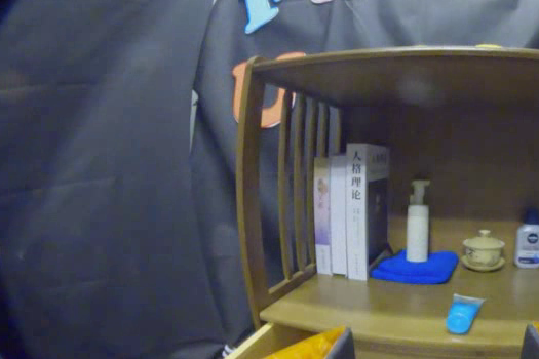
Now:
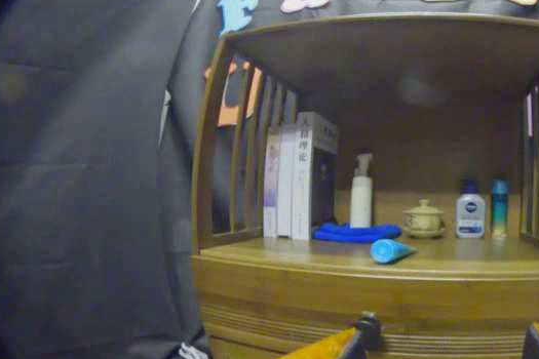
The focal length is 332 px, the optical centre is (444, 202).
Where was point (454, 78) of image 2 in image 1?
[523, 100]
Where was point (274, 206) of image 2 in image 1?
[328, 244]
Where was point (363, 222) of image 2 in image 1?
[421, 254]
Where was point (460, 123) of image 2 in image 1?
[524, 144]
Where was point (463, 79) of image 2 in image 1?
[533, 101]
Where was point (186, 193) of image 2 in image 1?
[220, 198]
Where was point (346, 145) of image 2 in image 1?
[398, 166]
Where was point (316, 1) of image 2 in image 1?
out of view
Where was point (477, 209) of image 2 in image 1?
out of view
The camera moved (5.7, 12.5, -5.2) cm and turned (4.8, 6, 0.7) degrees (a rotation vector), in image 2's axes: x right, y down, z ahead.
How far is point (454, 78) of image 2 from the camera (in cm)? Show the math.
Same point in image 1: (523, 100)
Lens distortion: too large to triangulate
Estimated depth ≈ 61.5 cm
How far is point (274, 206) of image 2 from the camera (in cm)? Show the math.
Same point in image 1: (328, 244)
Lens distortion: too large to triangulate
Estimated depth ≈ 59.7 cm
